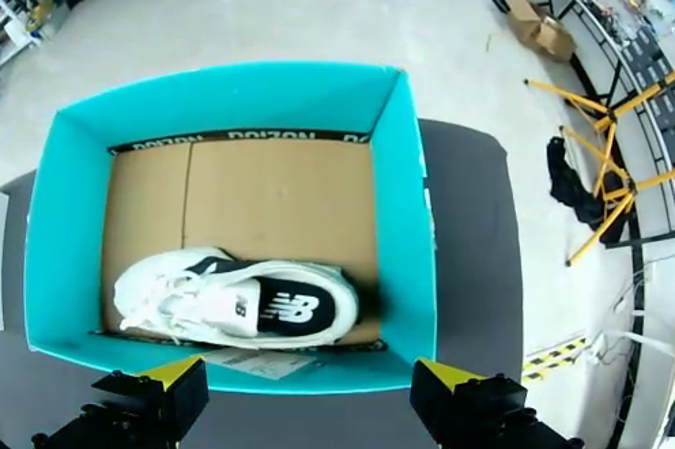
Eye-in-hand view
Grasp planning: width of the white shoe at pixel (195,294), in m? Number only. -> 0.082
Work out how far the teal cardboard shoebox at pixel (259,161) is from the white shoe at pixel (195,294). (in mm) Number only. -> 197
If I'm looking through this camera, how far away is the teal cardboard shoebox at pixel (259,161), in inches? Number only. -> 14.3
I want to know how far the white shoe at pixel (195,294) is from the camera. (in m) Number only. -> 0.266
